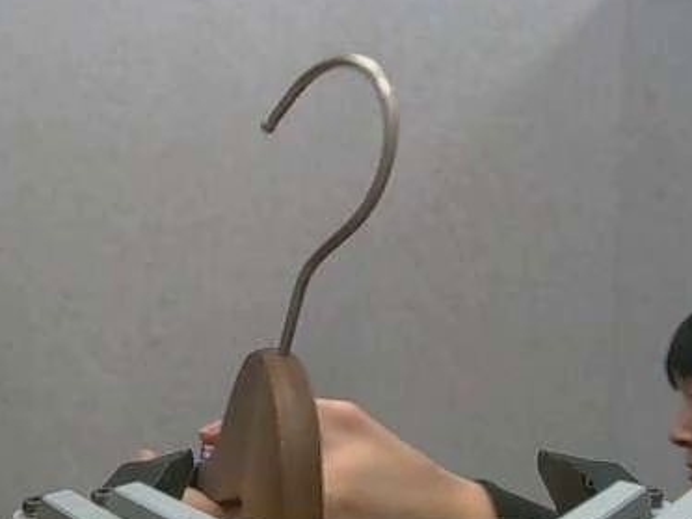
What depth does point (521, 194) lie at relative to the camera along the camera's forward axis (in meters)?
1.719

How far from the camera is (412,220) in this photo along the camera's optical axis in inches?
64.92

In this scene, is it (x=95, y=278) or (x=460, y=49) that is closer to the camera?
(x=95, y=278)

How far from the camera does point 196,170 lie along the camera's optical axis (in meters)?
1.557

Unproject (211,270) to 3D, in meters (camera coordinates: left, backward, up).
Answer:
(0.284, -1.531, -0.025)

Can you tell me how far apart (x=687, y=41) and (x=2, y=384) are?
1.592m

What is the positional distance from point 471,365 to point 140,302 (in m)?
0.733

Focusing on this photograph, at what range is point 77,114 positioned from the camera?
1518 mm

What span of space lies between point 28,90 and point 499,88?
3.441 feet

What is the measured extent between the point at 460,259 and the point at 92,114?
858mm

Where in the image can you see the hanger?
(270, 445)

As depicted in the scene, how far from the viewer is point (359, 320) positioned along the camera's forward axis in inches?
62.44

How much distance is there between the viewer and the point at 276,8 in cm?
165.3

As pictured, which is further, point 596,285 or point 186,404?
point 596,285

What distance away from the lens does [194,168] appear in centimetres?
155.7

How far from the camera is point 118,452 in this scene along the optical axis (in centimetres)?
143.2

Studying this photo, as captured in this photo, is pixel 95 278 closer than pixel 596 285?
Yes

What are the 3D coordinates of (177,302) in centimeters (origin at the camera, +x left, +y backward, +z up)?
(35.0, -150.5, -9.0)
